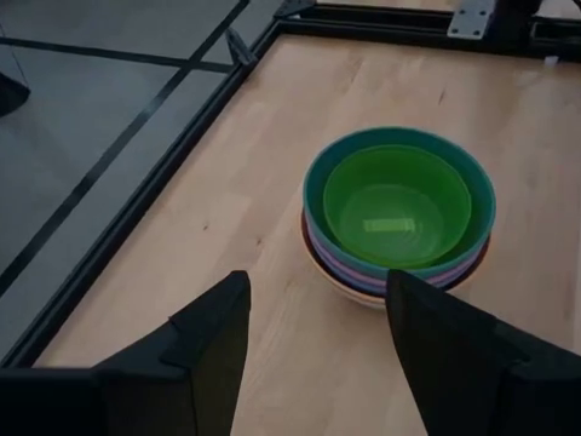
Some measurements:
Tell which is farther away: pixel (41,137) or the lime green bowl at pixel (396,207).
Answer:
Pixel (41,137).
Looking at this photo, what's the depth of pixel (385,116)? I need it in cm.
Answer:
54.0 centimeters.
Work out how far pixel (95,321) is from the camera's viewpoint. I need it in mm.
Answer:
423 millimeters.
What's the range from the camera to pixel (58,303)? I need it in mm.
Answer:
422 millimeters.
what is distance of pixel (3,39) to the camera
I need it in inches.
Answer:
99.8 inches.
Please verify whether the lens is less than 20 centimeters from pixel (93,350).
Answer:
No.
